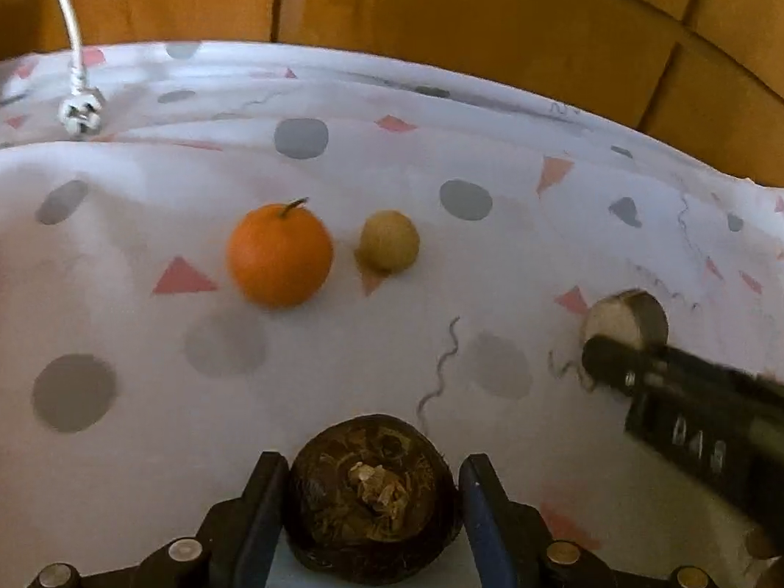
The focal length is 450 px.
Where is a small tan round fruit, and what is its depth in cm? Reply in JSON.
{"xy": [390, 242], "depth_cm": 18.2}
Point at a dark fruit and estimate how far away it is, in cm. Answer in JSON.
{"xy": [369, 504], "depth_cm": 9.6}
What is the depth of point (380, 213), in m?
0.19
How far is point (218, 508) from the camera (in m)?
0.09
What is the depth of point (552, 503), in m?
0.14
